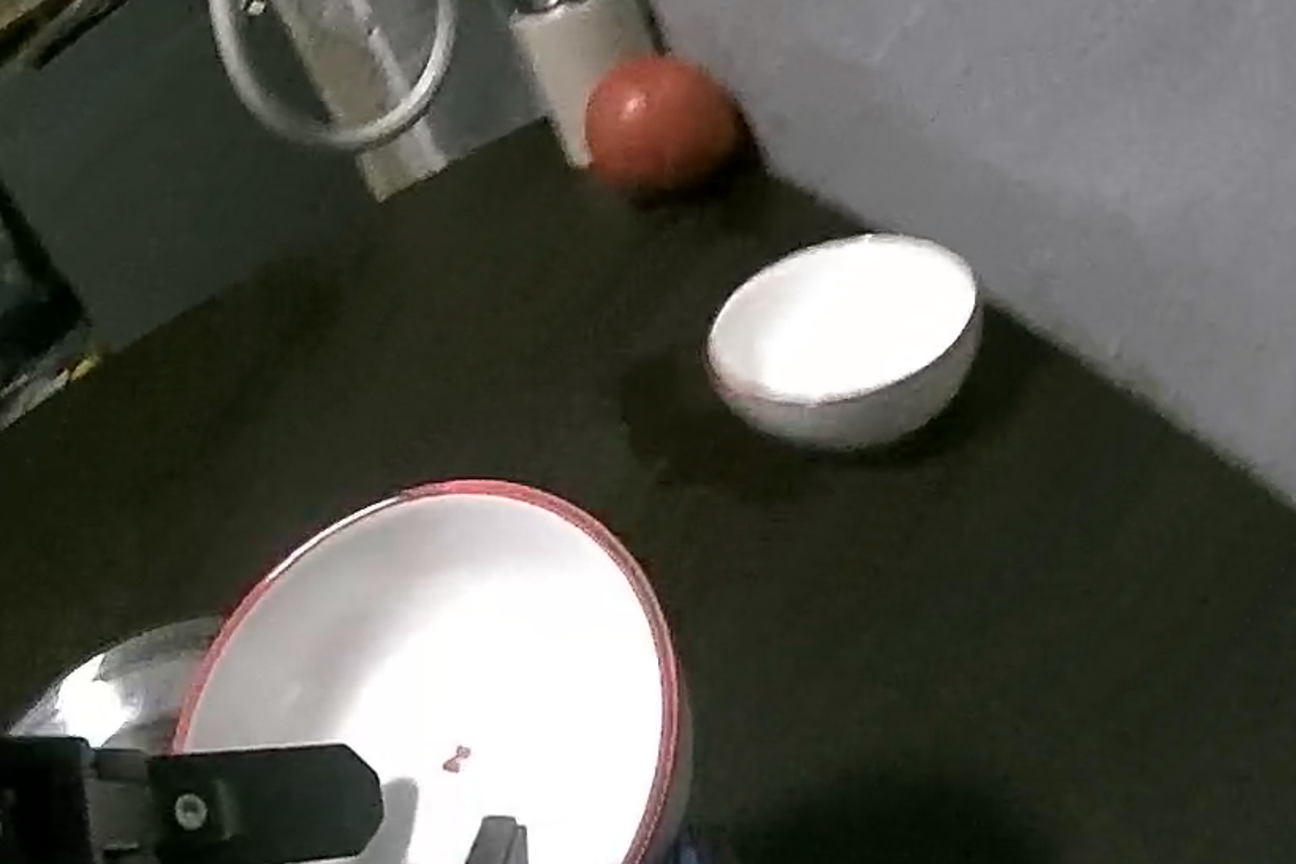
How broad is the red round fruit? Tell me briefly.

Around 70 millimeters, I'd say.

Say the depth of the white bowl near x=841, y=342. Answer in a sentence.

The depth is 374 millimeters.

